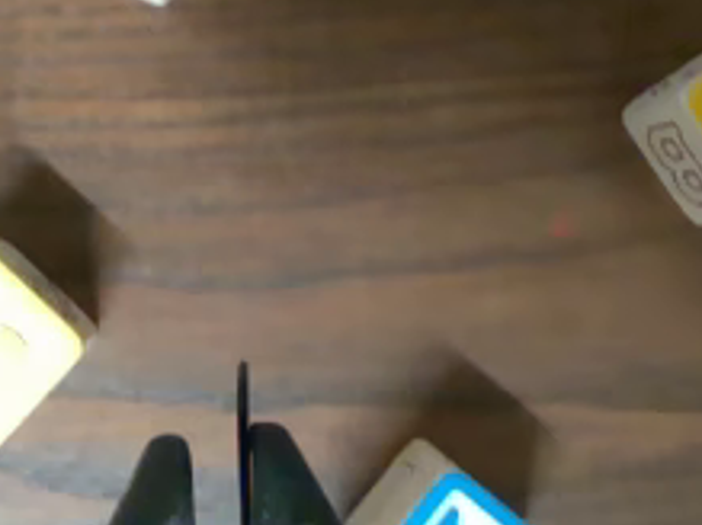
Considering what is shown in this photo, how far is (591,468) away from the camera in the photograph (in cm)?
23.7

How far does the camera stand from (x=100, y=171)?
220mm

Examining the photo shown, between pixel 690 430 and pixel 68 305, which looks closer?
pixel 68 305

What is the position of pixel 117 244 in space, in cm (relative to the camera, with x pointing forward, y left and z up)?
(22.1, 5.1, 0.4)

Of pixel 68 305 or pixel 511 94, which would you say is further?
pixel 511 94

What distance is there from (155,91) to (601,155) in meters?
0.098

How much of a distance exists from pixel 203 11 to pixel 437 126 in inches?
2.25

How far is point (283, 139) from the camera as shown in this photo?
226 millimetres

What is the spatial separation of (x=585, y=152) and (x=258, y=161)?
0.071 m

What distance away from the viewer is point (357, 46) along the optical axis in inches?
8.99

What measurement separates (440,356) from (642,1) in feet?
0.297

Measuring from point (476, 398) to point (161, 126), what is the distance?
0.089 meters

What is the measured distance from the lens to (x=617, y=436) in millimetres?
237

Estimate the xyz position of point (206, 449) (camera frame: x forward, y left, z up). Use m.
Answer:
(0.224, 0.031, -0.039)

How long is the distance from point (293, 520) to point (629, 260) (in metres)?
0.173

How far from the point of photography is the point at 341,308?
0.749ft

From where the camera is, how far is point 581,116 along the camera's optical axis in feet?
0.774

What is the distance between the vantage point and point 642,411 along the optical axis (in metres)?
0.238

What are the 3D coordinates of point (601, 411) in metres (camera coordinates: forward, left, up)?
(0.237, -0.052, -0.031)

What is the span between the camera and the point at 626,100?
0.237 metres
